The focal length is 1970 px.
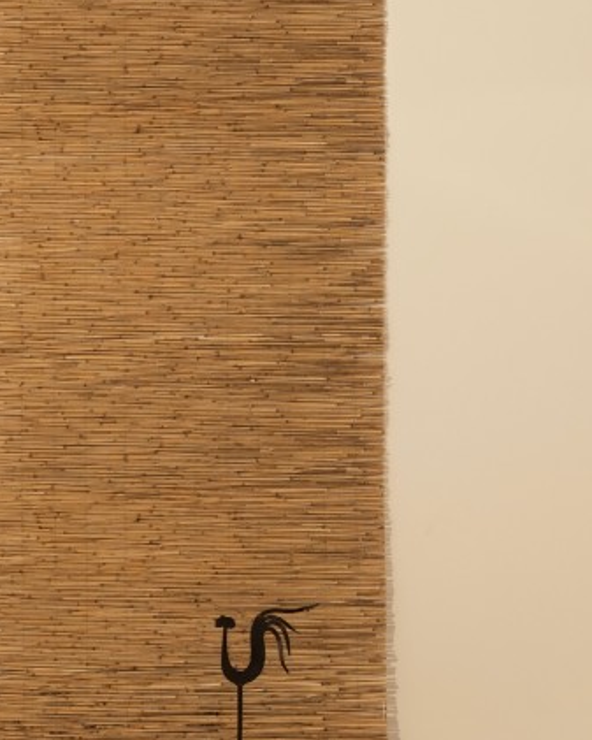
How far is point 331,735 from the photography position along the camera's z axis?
185 inches

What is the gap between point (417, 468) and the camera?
484 cm

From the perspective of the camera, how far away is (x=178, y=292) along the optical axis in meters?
4.82

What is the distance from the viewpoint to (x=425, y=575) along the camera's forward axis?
4809mm

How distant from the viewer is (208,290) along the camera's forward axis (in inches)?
190

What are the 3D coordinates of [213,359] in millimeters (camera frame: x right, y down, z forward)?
(-201, -26, 4806)

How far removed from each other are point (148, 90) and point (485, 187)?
861 mm

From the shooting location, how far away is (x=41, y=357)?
479cm

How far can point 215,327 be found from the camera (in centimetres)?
481

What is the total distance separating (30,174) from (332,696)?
1468mm

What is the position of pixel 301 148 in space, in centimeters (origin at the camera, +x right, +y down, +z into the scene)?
(1, -54, 486)

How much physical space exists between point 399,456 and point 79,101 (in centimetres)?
117

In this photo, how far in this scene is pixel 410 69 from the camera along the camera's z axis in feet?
16.2

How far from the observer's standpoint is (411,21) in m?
4.94

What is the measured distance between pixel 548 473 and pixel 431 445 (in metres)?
0.29

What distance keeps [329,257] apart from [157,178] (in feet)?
1.52

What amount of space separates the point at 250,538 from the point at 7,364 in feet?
2.39

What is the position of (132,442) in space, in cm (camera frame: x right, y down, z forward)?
(-40, 17, 478)
